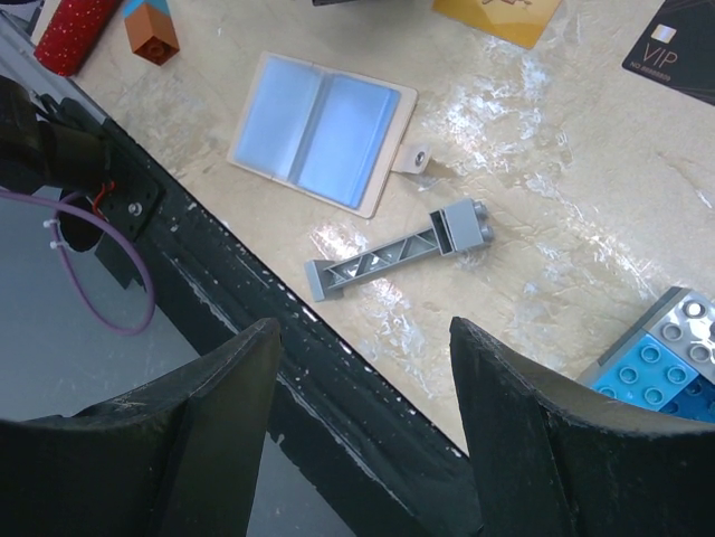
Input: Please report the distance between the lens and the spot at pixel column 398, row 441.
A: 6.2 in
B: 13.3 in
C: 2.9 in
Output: B
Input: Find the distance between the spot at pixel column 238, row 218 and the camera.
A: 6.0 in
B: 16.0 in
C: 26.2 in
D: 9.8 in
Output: B
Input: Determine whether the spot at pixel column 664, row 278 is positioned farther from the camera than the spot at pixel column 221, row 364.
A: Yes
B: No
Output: A
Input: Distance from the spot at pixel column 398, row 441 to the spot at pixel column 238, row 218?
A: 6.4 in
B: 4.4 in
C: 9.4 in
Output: C
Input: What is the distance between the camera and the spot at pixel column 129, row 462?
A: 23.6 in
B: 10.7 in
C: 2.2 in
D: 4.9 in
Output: C
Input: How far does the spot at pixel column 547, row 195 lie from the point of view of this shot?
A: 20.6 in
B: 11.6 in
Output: B
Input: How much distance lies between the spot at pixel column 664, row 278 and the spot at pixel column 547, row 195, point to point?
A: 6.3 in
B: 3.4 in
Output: B
